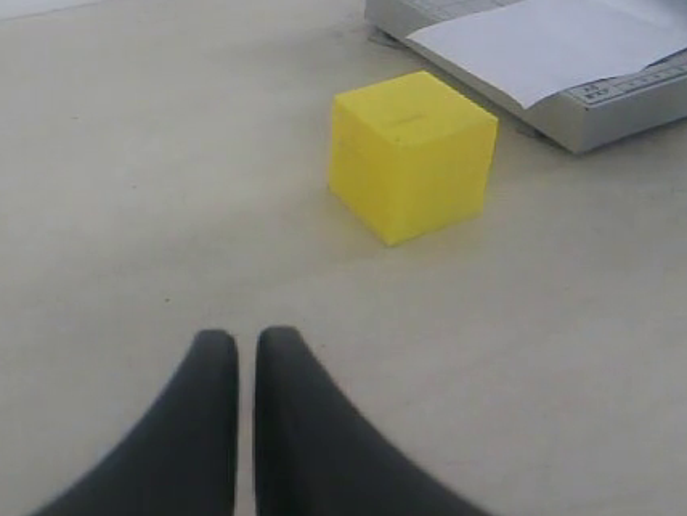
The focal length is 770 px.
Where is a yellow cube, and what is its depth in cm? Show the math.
Position in the image: (410, 143)
Opposite edges: (330, 180), (495, 132)
Size in the image = sqrt((495 - 330)**2 + (180 - 132)**2) = 172 px
Real size ~ 8.9 cm
Depth = focal length * real size / size in the image = 770 * 8.9 / 172 = 39.8 cm
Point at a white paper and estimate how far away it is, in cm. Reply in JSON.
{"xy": [549, 44], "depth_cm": 49.9}
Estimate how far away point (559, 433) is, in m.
0.31
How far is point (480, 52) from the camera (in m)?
0.49
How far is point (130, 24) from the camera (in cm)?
62.0
